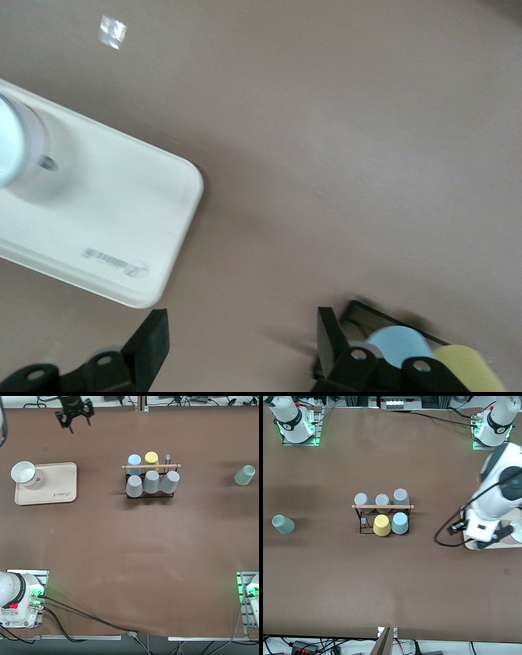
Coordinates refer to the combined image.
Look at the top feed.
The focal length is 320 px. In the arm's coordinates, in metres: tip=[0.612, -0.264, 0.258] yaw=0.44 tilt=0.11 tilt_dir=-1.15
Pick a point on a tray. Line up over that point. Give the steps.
Tray: at (97, 221)
Going straight down, the gripper lands at: (256, 207)
Offset right in the image: about -0.213 m
Offset up in the image: about -0.014 m
Image right, in the arm's axes = (cos(yaw), sin(yaw)) = (cos(0.44), sin(0.44)) = (0.905, 0.426)
Image up, in the arm's axes = (-sin(yaw), cos(yaw)) = (-0.426, 0.905)
Move = offset right * image right + offset up * image up = -0.213 * (0.905, 0.426) + (-0.014) * (-0.426, 0.905) = (-0.187, -0.103) m
New position = tip + move = (0.612, -0.264) + (-0.187, -0.103) = (0.425, -0.367) m
Length of the move = sqrt((-0.187)^2 + (-0.103)^2) = 0.213 m
Lined up already (within 0.02 m)? 0.213 >= 0.02, so no
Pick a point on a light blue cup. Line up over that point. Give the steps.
Light blue cup: at (403, 343)
Going straight down, the gripper lands at: (256, 207)
Offset right in the image: about 0.167 m
Offset up in the image: about -0.143 m
Image right, in the arm's axes = (cos(yaw), sin(yaw)) = (cos(0.44), sin(0.44)) = (0.905, 0.426)
Image up, in the arm's axes = (-sin(yaw), cos(yaw)) = (-0.426, 0.905)
Move = offset right * image right + offset up * image up = 0.167 * (0.905, 0.426) + (-0.143) * (-0.426, 0.905) = (0.212, -0.058) m
New position = tip + move = (0.612, -0.264) + (0.212, -0.058) = (0.824, -0.322) m
Length of the move = sqrt(0.212^2 + (-0.058)^2) = 0.220 m
Lined up already (within 0.02 m)? 0.220 >= 0.02, so no
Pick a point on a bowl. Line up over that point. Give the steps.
Bowl: at (12, 146)
Going straight down, the gripper lands at: (256, 207)
Offset right in the image: about -0.268 m
Offset up in the image: about 0.089 m
Image right, in the arm's axes = (cos(yaw), sin(yaw)) = (cos(0.44), sin(0.44)) = (0.905, 0.426)
Image up, in the arm's axes = (-sin(yaw), cos(yaw)) = (-0.426, 0.905)
Move = offset right * image right + offset up * image up = -0.268 * (0.905, 0.426) + 0.089 * (-0.426, 0.905) = (-0.280, -0.034) m
New position = tip + move = (0.612, -0.264) + (-0.280, -0.034) = (0.332, -0.298) m
Length of the move = sqrt((-0.280)^2 + (-0.034)^2) = 0.282 m
Lined up already (within 0.02 m)? 0.282 >= 0.02, so no
